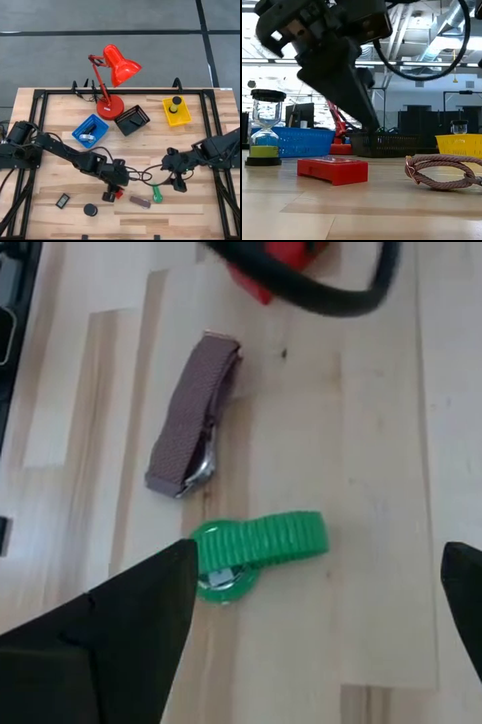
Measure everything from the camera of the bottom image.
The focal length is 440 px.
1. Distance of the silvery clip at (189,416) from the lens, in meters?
0.235 meters
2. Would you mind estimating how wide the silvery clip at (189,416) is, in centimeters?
2.8 centimeters
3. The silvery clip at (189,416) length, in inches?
3.7 inches
